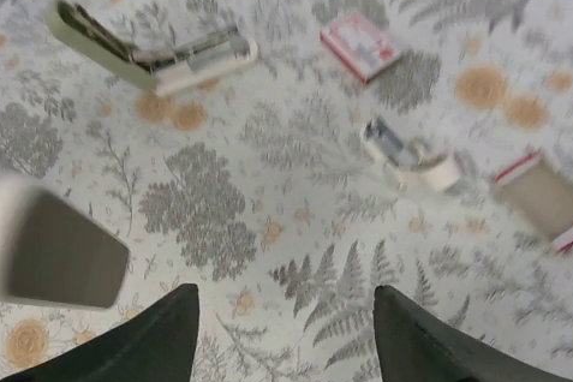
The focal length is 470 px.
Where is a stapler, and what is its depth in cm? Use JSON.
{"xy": [165, 71], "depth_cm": 41.7}
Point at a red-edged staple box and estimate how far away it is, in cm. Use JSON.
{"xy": [530, 184], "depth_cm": 33.7}
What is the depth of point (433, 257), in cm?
34.0
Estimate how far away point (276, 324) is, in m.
0.35
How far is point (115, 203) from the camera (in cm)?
41.5
